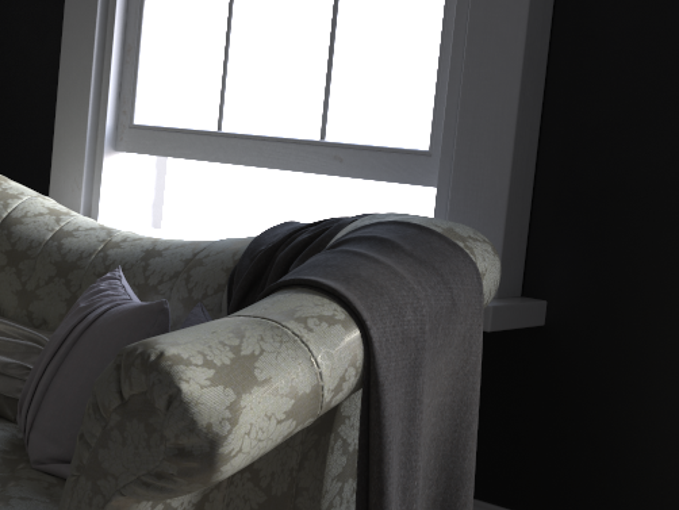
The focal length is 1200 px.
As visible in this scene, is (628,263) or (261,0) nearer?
(628,263)

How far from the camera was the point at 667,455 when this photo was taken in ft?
10.1

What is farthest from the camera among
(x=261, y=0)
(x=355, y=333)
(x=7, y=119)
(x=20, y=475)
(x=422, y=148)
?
(x=7, y=119)

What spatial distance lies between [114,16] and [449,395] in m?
2.37

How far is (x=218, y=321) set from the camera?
1.95 metres

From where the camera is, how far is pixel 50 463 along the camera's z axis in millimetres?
2758

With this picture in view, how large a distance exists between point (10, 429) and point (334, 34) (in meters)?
1.50

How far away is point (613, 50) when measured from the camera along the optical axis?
3144 millimetres

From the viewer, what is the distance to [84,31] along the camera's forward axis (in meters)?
4.15

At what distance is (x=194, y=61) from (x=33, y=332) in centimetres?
117

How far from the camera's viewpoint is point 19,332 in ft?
10.9

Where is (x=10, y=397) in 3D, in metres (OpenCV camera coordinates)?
(-0.88, 0.38, 3.17)

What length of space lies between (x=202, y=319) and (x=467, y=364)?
813 millimetres

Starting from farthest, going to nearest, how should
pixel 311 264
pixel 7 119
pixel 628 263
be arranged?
1. pixel 7 119
2. pixel 628 263
3. pixel 311 264

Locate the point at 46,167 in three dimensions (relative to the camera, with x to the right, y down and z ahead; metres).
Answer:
(-1.11, -0.33, 4.49)

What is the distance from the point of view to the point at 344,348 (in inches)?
76.2

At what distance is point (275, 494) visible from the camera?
217 centimetres

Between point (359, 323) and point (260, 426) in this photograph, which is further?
point (359, 323)

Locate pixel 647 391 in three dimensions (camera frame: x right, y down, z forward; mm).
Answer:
(778, 346, 3104)

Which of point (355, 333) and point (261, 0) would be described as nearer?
point (355, 333)

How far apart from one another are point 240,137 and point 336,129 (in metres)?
0.37

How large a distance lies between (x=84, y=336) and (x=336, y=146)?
3.67ft

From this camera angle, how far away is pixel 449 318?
7.18 feet
